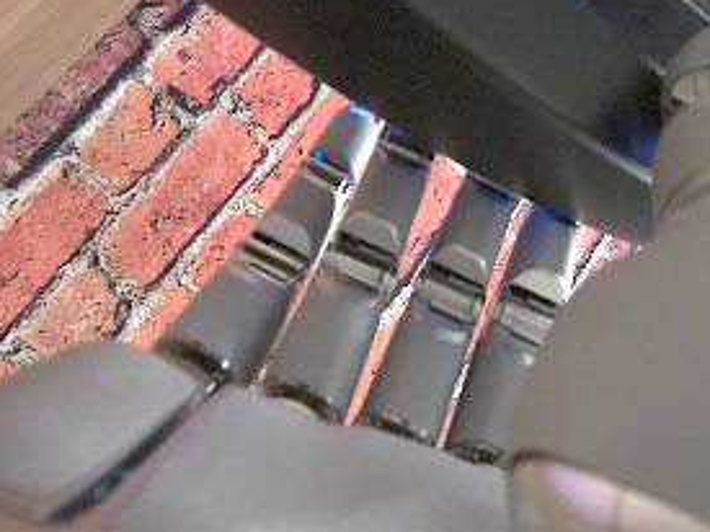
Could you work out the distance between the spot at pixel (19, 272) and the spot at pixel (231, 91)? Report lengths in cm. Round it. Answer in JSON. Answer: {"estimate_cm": 25}
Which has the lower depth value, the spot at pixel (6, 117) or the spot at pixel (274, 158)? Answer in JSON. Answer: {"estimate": "spot at pixel (6, 117)"}
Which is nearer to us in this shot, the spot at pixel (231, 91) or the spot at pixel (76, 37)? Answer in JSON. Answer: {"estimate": "spot at pixel (76, 37)"}
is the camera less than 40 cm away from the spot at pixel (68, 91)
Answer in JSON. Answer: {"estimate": false}
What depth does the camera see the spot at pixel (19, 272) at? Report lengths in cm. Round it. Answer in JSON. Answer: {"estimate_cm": 56}
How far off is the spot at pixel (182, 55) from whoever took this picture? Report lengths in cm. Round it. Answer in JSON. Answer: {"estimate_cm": 60}
